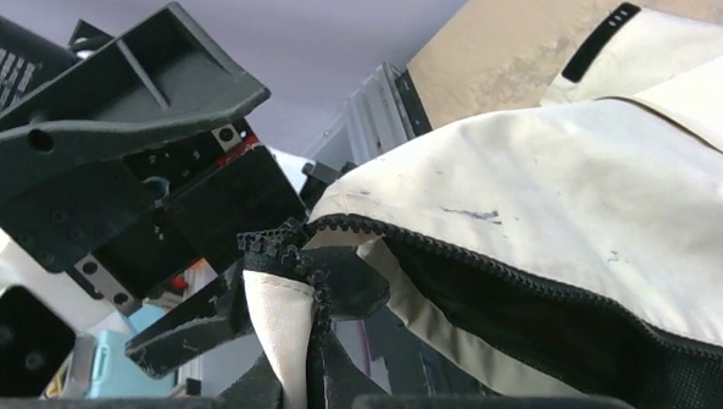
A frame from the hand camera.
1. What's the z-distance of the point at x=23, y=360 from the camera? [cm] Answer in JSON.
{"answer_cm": 20.9}
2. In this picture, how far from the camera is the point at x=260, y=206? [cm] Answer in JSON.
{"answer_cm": 22.2}
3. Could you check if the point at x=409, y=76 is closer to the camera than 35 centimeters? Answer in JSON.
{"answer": false}
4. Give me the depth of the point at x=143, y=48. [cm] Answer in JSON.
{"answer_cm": 17.3}
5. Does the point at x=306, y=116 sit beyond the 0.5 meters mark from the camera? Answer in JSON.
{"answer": true}
